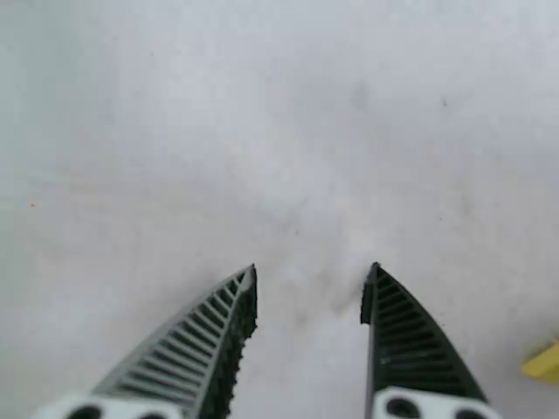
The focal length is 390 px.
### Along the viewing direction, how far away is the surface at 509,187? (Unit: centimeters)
13.9 cm

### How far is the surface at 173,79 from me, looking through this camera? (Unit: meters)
0.138 m

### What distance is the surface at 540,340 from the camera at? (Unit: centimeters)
14.0 cm

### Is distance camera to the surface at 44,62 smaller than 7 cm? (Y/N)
N

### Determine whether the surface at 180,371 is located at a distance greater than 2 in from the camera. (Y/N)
Y

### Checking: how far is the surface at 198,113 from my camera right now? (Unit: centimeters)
13.9 cm

